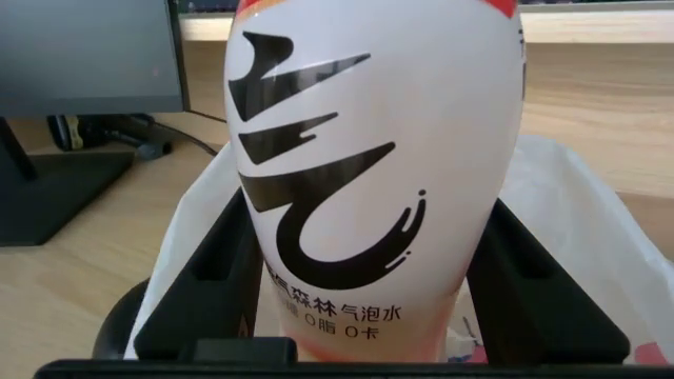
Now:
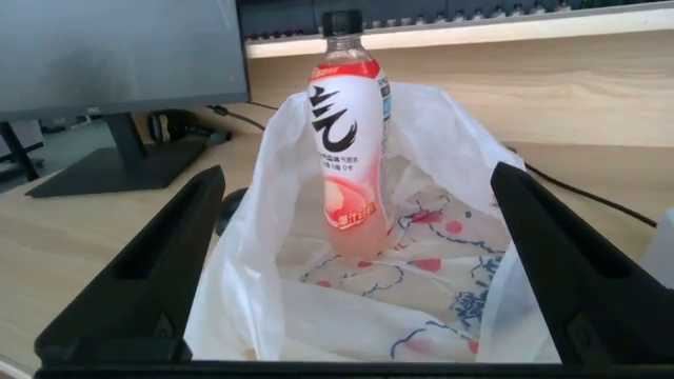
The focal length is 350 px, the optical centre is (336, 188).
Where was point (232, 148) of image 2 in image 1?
[171, 167]
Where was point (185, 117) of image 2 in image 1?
[104, 119]
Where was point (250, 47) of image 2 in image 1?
[187, 23]
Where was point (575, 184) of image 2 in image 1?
out of view
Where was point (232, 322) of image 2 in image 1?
out of view
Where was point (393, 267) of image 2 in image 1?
out of view
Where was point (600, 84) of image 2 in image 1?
out of view
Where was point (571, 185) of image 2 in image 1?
out of view
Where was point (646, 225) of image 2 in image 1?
out of view
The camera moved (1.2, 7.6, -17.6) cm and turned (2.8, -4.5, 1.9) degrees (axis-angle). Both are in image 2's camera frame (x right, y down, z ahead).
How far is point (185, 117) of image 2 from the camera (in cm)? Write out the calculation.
In image 1: (104, 119)
Lens distortion: small
Without the rotation = (104, 119) rotated by (-2.8, 4.5, -1.9) degrees = (142, 146)
Parallax in x = 142 − 185 = -43 px
Pixels from centre = 142 − 336 = -194 px
Depth = (focal length × move right − pixels from centre × move ahead) ÷ parallax = (350 × 1.2 − (-194) × (-17.6)) ÷ (-43) = (420 − 3414.4) ÷ (-43) = -2994.4 ÷ (-43) = 69.6 cm
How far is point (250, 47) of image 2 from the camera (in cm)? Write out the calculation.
In image 1: (187, 23)
Lens distortion: small
Without the rotation = (187, 23) rotated by (-2.8, 4.5, -1.9) degrees = (216, 52)
Parallax in x = 216 − 250 = -34 px
Pixels from centre = 216 − 336 = -120 px
Depth = (focal length × move right − pixels from centre × move ahead) ÷ parallax = (350 × 1.2 − (-120) × (-17.6)) ÷ (-34) = (420 − 2112) ÷ (-34) = -1692 ÷ (-34) = 49.8 cm
